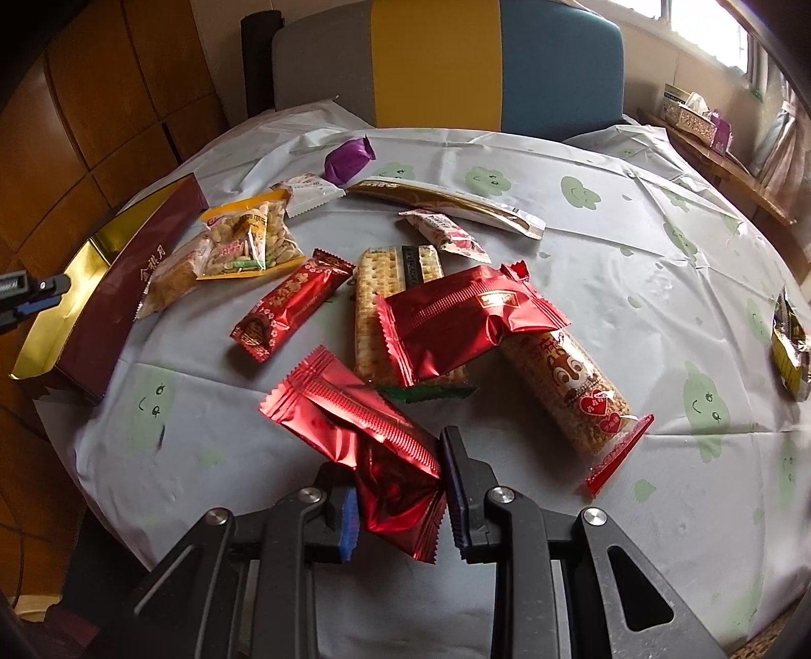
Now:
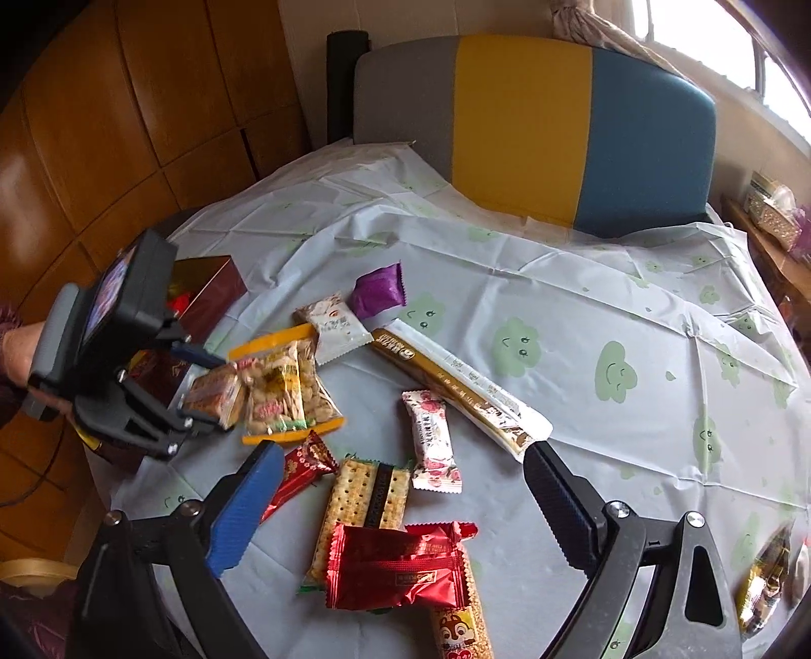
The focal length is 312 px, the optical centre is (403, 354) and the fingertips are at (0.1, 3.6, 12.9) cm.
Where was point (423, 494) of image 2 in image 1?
[456, 263]
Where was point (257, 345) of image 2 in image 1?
[229, 208]
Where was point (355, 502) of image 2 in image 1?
[387, 282]
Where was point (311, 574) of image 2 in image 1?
[359, 372]
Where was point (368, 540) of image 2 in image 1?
[420, 295]
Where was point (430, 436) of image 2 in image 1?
[442, 223]
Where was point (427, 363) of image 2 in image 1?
[415, 188]
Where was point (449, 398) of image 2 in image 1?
[445, 210]
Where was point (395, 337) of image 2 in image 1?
[376, 180]
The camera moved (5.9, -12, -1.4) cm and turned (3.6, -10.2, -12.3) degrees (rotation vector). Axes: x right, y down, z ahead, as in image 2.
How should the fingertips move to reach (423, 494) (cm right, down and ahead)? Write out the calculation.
Same point in image 1: (456, 263)
Lens distortion: small
Corrected for the turn = (456, 263) rotated by (-3.6, 10.2, 12.3) degrees = (531, 299)
Shift in y = 299 - 494 = -195 px
Pixels from centre = 299 - 354 = -55 px
Depth = (focal length * move down - pixels from centre * move ahead) / shift = (312 * (-12) - (-55) * (-1.4)) / (-195) = (-3744 - 77) / (-195) = -3821 / (-195) = 19.6 cm
Right of the camera: about 1.4 cm
Down from the camera: about 9.5 cm
Offset = (right, down, depth) - fingertips = (1.4, 9.5, 19.6) - (0.1, 3.6, 12.9) = (1.3, 5.9, 6.7) cm
Between the fingers? no
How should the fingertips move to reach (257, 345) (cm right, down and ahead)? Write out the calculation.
Same point in image 1: (229, 208)
Lens distortion: too large to triangulate
Depth by eye: about 26.1 cm
Right of the camera: about -13.2 cm
Down from the camera: about -0.7 cm
Offset = (right, down, depth) - fingertips = (-13.2, -0.7, 26.1) - (0.1, 3.6, 12.9) = (-13.3, -4.3, 13.2) cm
Between the fingers? no
